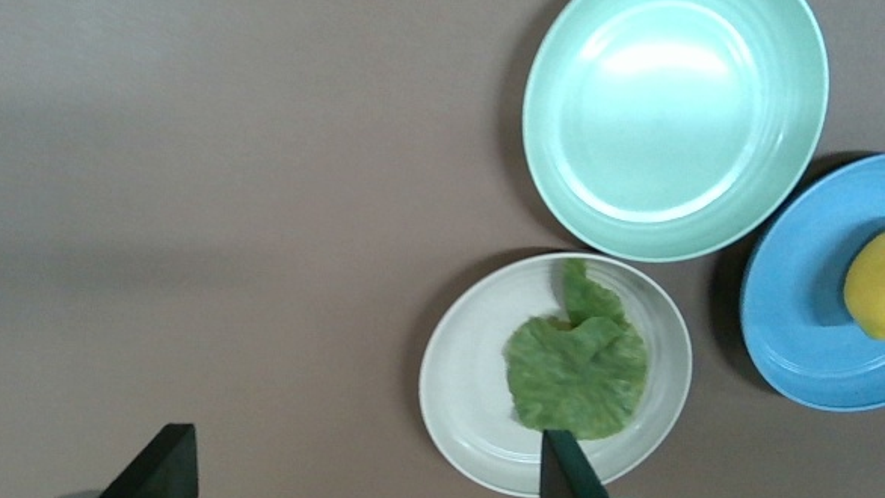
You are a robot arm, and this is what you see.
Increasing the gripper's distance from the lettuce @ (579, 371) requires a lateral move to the left.
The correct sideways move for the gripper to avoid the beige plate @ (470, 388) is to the left.
